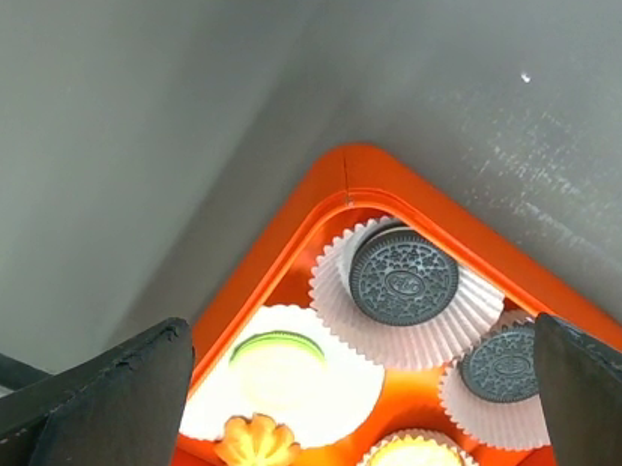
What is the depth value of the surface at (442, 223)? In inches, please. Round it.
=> 8 inches
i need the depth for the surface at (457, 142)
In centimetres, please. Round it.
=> 23 centimetres
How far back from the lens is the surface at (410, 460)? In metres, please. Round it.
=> 0.29 metres
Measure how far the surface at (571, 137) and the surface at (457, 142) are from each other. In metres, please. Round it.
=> 0.05 metres
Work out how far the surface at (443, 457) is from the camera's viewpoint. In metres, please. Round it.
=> 0.28 metres
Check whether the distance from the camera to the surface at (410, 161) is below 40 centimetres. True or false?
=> true
